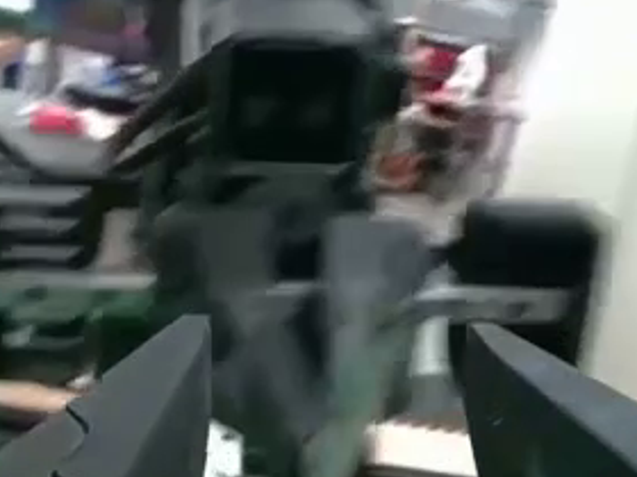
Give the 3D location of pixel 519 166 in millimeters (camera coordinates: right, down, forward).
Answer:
(115, -41, 430)

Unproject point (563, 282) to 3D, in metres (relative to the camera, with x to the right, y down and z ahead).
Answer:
(0.078, 0.014, 0.241)

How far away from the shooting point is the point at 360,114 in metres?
0.239

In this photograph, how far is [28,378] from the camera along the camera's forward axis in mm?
236

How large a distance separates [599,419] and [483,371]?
0.078 ft

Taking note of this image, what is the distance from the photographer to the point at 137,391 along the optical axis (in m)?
0.078

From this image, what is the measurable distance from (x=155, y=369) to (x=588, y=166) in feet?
1.115

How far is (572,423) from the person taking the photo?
0.075 m

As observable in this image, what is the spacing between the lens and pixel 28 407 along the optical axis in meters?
0.571

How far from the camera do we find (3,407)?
56.3 centimetres

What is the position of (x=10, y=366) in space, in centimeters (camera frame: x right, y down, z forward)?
(-9.9, 4.1, 23.0)

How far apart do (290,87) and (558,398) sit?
0.549 ft

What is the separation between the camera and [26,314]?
226 millimetres

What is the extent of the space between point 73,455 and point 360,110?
187 millimetres

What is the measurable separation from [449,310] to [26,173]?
76.9cm

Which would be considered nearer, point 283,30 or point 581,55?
point 283,30

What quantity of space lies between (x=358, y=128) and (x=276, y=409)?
104 mm

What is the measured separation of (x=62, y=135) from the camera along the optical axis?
1.006 m

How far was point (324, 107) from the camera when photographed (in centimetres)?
23.6
